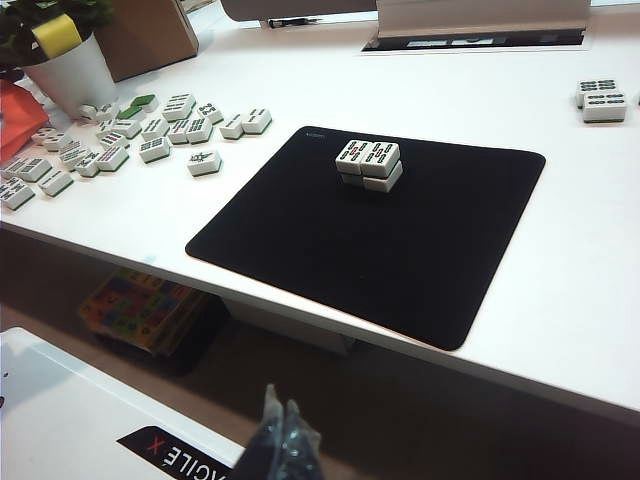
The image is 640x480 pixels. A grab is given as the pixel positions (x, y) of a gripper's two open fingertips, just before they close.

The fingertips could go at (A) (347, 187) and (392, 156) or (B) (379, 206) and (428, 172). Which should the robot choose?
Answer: A

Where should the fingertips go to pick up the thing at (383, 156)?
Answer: [[335, 176], [398, 182]]

